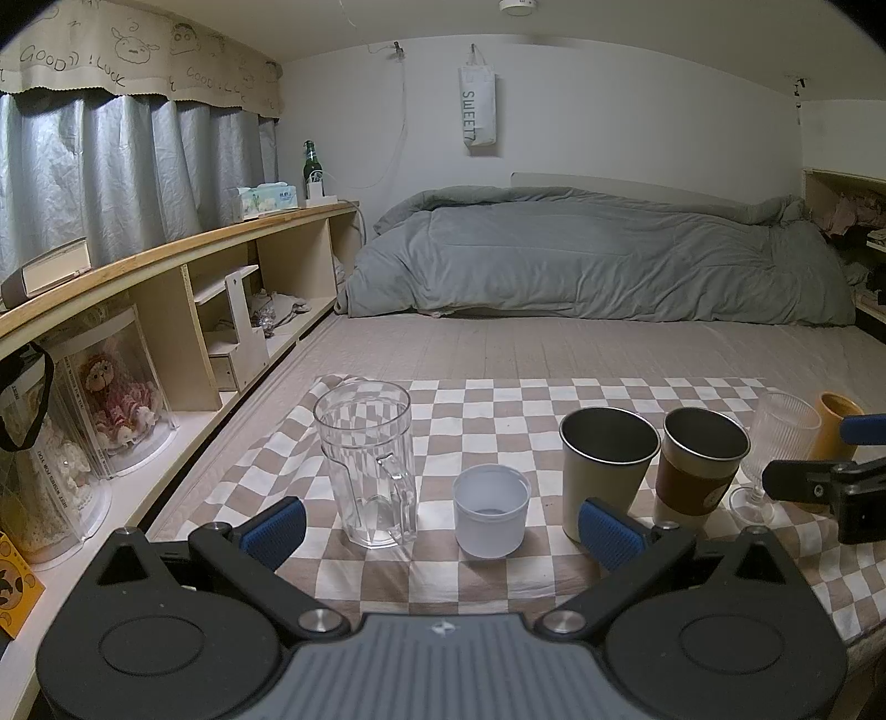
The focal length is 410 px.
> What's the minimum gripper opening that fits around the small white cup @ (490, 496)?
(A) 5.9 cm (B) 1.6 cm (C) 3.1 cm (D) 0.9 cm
A
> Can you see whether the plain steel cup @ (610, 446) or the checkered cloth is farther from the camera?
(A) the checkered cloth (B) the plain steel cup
A
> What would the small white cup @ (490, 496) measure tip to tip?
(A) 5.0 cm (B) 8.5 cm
B
